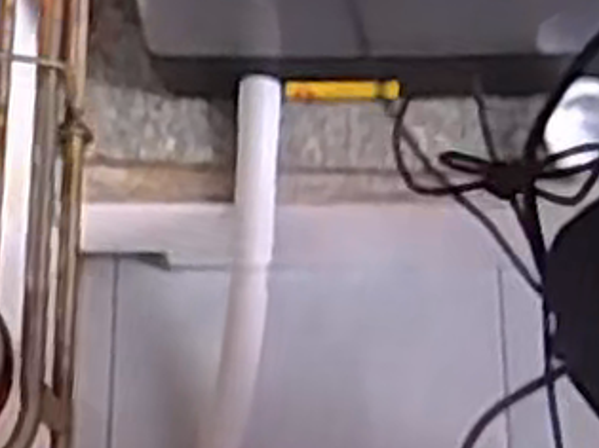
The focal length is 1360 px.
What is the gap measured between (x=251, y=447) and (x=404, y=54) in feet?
1.321

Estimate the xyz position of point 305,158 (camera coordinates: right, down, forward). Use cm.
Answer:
(0.5, -6.1, 128.4)

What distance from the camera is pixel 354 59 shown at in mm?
1216

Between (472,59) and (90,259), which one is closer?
(472,59)

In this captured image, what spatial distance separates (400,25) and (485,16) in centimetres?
7.4

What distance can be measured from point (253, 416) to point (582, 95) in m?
0.431

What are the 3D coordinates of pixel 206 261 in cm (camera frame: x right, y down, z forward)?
(-9.5, 3.8, 138.1)

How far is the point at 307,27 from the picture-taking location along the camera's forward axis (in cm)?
118.3

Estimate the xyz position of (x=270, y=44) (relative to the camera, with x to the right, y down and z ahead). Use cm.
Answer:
(-2.5, -15.5, 119.0)

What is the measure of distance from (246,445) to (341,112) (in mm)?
332

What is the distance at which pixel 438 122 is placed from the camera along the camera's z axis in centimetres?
128.2

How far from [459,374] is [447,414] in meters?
0.040

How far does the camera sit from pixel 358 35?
119.4 centimetres

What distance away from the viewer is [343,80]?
4.121 ft

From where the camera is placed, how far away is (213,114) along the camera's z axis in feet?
4.217

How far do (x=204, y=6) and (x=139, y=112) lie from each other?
0.537ft

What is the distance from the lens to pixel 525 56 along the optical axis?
1.214 metres

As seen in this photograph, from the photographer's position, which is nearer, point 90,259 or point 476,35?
point 476,35

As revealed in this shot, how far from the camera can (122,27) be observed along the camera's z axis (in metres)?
1.368

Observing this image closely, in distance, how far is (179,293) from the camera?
1.358m
